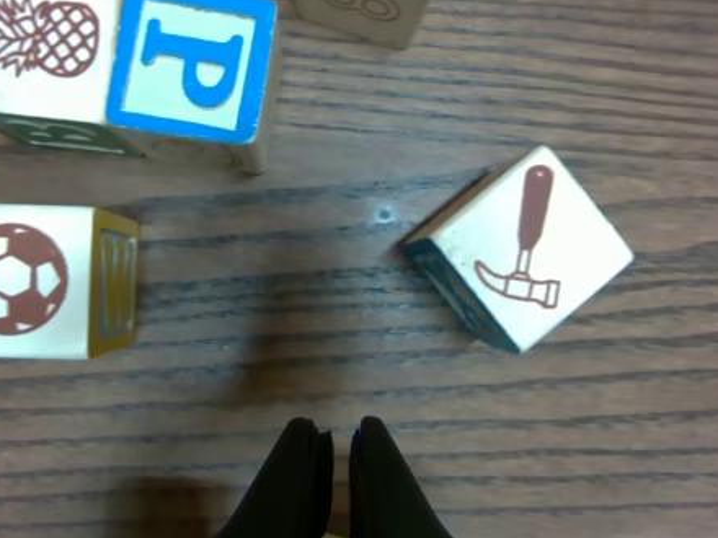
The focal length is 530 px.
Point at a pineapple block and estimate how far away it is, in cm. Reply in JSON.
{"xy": [36, 41], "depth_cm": 10.2}
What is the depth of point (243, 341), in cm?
13.1
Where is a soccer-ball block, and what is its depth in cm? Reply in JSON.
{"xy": [13, 277], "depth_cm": 10.0}
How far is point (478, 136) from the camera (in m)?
0.135
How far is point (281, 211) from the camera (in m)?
0.132
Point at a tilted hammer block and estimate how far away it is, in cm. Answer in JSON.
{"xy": [527, 246], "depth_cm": 10.4}
